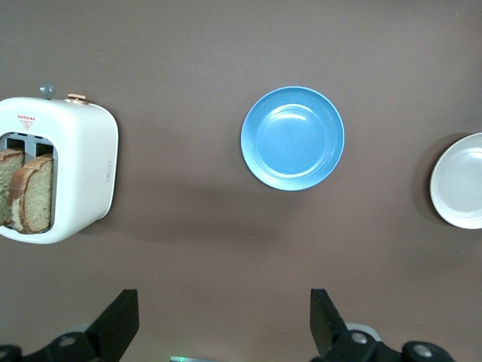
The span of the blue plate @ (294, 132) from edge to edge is 19.7 cm.
